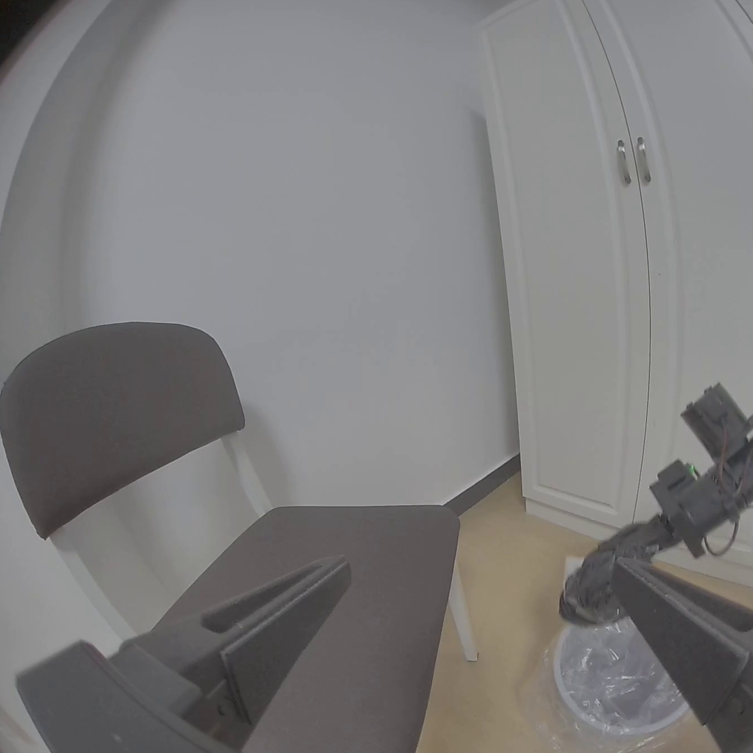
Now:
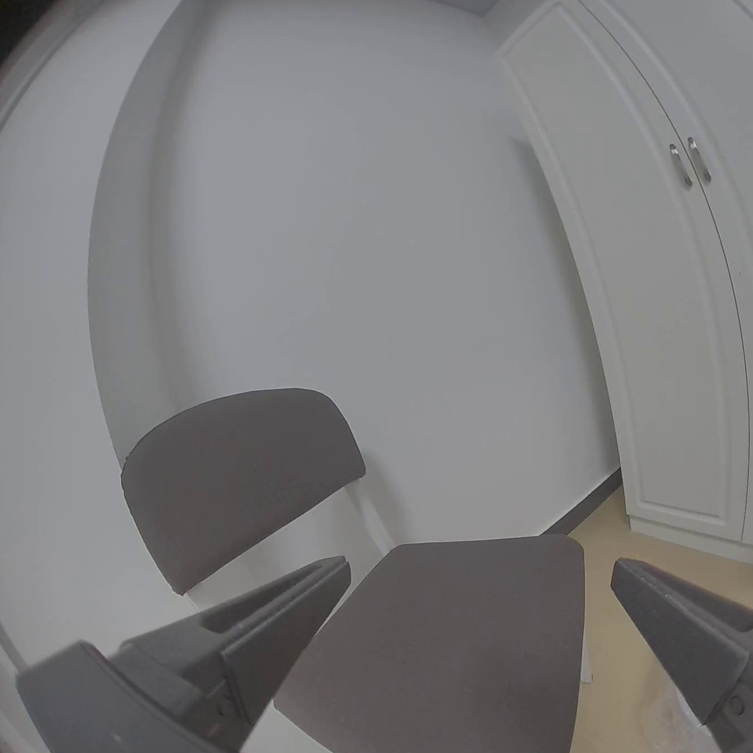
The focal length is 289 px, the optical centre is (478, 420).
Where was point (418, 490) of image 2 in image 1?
[306, 452]
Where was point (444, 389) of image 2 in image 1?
[345, 348]
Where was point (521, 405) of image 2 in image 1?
[426, 376]
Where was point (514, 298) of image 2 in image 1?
[435, 267]
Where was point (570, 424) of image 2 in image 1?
[475, 402]
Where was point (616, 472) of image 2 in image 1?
[517, 455]
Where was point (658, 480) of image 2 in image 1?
[554, 466]
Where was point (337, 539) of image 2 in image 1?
[213, 494]
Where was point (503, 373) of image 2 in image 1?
[411, 341]
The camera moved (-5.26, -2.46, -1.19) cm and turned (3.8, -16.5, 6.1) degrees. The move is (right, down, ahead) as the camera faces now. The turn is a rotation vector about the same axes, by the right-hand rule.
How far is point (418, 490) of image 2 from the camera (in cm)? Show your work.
Same point in image 1: (306, 452)
Lens distortion: too large to triangulate
Estimated depth: about 74.3 cm
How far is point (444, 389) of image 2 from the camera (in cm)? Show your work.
Same point in image 1: (345, 348)
Lens distortion: too large to triangulate
Estimated depth: about 77.8 cm
